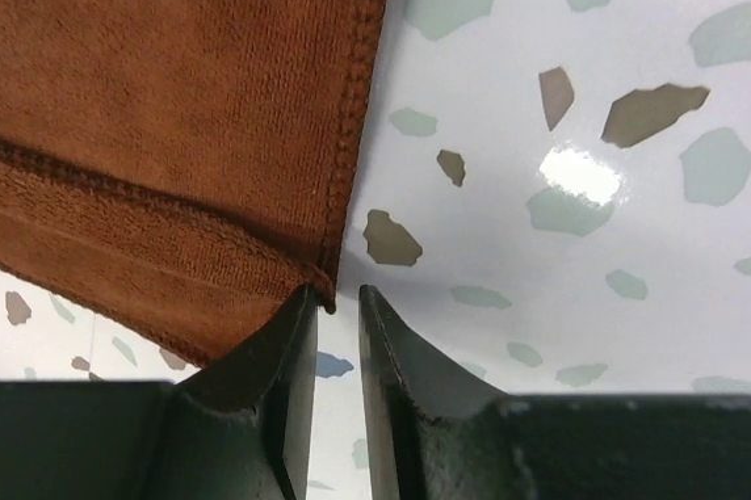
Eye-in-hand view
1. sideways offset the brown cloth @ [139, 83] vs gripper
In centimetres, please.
Left 4.9 centimetres
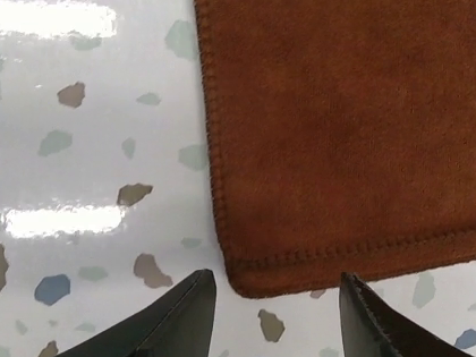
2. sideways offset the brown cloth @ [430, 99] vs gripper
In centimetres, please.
Right 6.7 centimetres
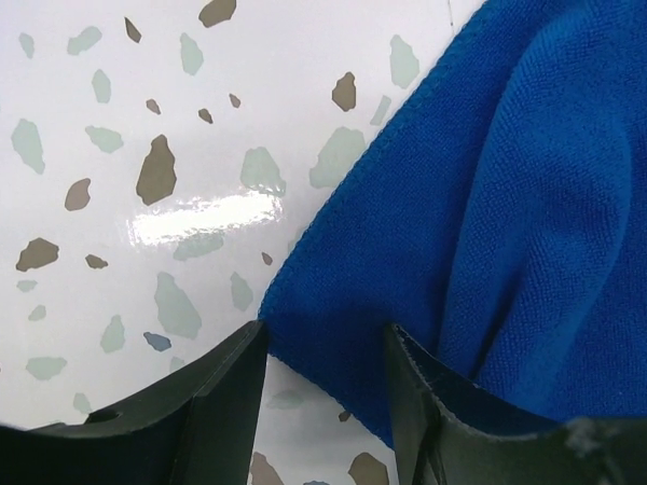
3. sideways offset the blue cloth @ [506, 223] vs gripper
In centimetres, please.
Right 5.8 centimetres
